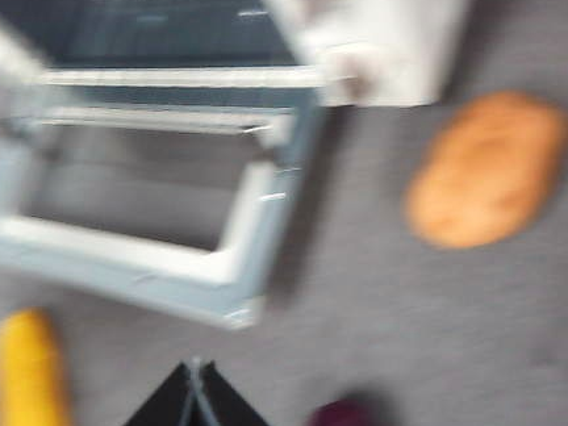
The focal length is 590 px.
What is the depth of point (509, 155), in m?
0.31
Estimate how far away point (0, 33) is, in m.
0.48
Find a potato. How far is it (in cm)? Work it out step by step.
Position in the image: (488, 167)
Edge pixels: (448, 247), (531, 95)
Size in pixels = sqrt((531 - 448)**2 + (247 - 95)**2) = 173 px
Physical size ~ 9.2 cm
Depth = focal length * physical size / size in pixels = 590 * 9.2 / 173 = 31.4 cm
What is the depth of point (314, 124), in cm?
38.8
